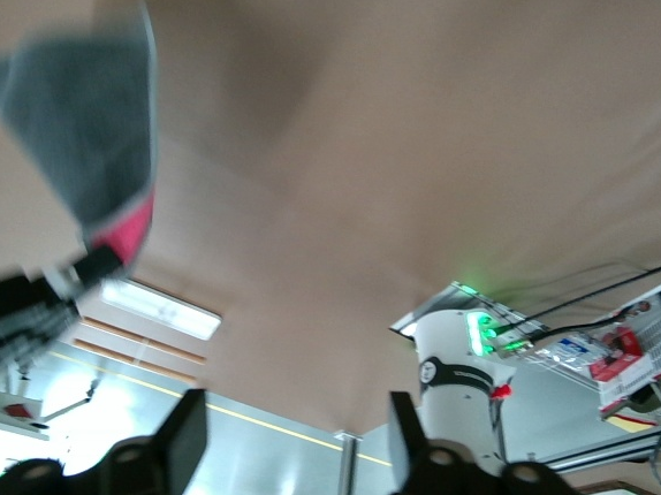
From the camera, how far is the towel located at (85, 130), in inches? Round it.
The camera is 15 in from the towel located at (85, 130).
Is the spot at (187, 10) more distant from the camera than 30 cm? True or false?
true
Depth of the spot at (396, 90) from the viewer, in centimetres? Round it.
I'd say 53 cm.
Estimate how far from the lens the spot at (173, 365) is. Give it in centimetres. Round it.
The camera is 97 cm from the spot at (173, 365).
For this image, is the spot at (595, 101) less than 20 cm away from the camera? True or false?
false
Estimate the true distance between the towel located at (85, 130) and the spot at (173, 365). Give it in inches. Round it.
Straight line: 28 in.
